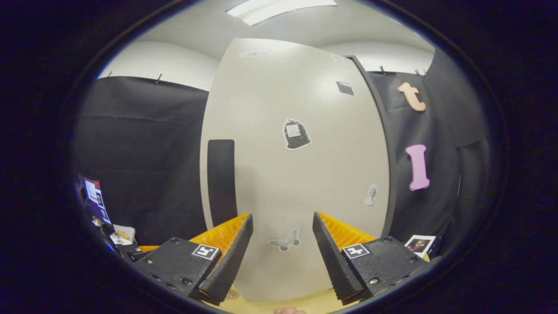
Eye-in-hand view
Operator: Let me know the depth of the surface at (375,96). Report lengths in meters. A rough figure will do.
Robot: 0.26
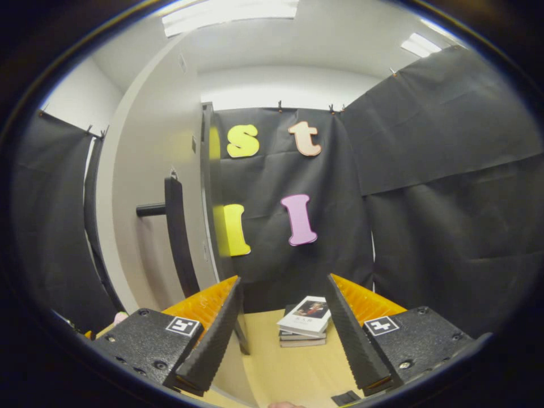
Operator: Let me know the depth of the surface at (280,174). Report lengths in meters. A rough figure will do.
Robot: 1.06
